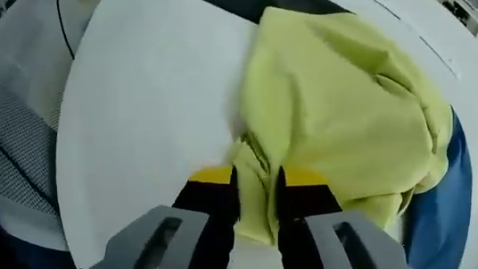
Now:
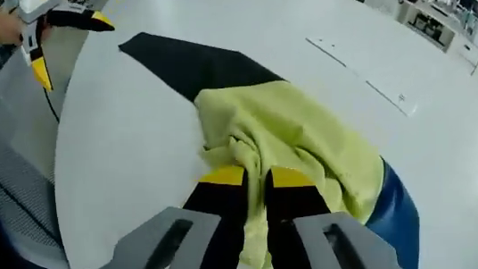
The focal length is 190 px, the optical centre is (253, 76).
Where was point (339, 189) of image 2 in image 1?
[424, 122]
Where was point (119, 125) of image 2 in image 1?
[154, 49]
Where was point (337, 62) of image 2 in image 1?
[391, 13]
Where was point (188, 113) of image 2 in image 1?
[252, 33]
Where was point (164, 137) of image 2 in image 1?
[222, 56]
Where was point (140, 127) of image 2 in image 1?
[186, 48]
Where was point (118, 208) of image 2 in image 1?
[145, 158]
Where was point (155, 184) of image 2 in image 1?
[210, 116]
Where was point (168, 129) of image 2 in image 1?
[226, 47]
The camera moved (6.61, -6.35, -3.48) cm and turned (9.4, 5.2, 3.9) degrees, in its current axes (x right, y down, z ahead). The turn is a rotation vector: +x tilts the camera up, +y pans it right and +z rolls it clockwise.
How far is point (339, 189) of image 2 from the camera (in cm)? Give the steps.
Same point in image 1: (424, 122)
Lens distortion: too large to triangulate
Depth ~ 15.7 cm
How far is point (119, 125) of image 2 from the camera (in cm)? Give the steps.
Same point in image 1: (154, 49)
Lens distortion: too large to triangulate
Depth ~ 22.0 cm
